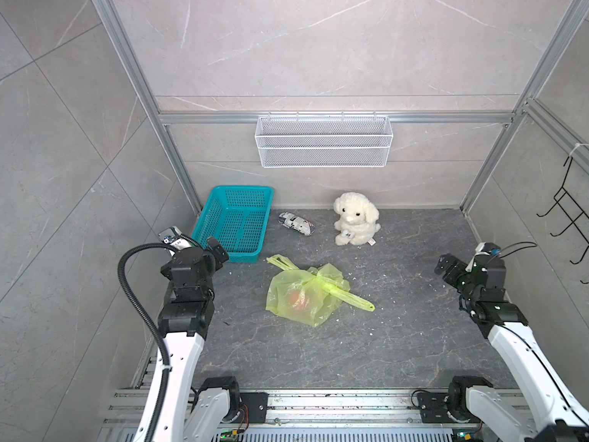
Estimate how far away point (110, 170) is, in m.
0.752
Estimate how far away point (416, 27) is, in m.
0.749
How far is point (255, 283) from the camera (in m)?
1.000
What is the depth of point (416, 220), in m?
1.193
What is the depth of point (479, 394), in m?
0.616
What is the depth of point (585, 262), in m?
0.724
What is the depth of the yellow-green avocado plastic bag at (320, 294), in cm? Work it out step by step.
Endpoints: (268, 285), (371, 304)
True size ≈ 32.4 cm
Size in pixels = sqrt((371 - 268)^2 + (304 - 285)^2) = 105 px
Focal length ≈ 280 px
Distance from the camera = focal length * true size / size in pixels = 280 * 32.4 / 105 = 86.4 cm
